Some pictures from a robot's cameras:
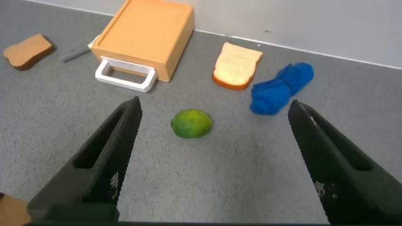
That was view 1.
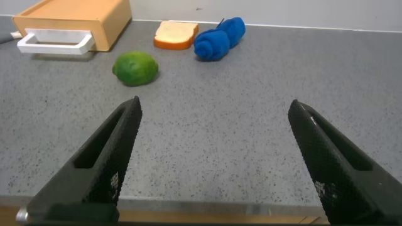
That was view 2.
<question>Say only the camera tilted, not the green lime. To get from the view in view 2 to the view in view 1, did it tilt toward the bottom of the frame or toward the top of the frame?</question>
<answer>toward the top of the frame</answer>
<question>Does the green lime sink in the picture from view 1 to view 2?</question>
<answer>no</answer>
